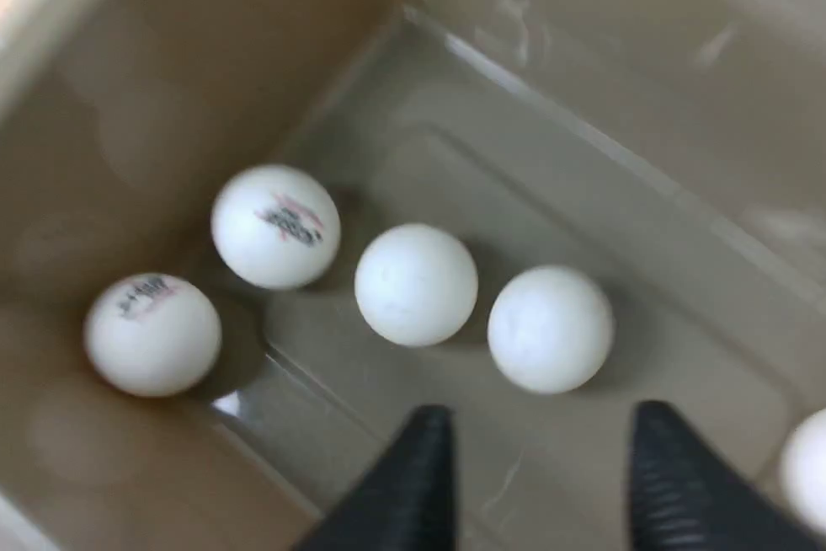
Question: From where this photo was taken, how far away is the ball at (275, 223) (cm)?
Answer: 24.0

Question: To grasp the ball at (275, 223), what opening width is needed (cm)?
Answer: 4.0

